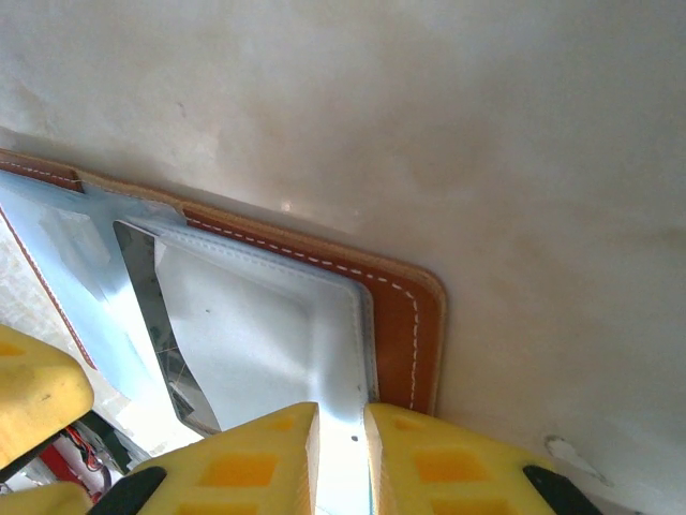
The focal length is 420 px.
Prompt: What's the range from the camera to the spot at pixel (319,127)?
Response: 2.5 in

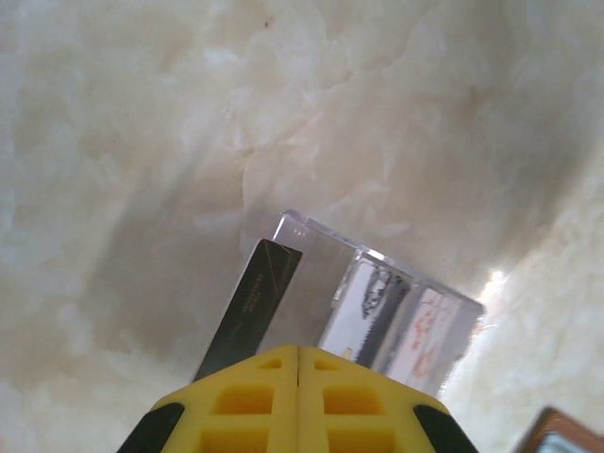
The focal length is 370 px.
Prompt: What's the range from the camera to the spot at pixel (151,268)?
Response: 7.5 in

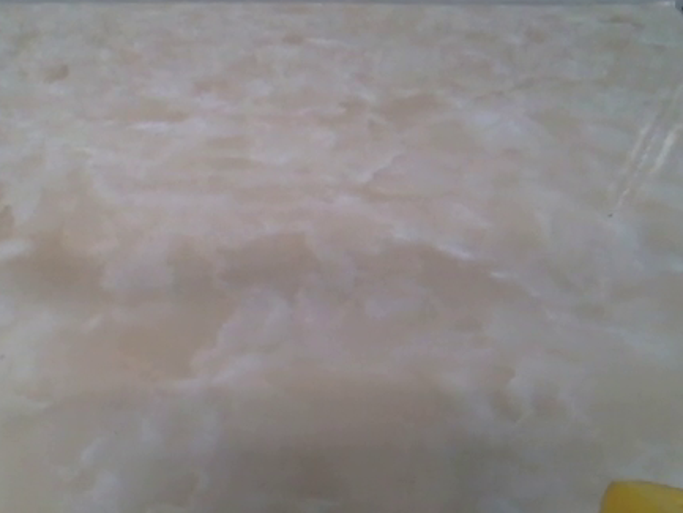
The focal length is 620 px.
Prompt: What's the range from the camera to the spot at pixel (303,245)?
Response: 9.6 in

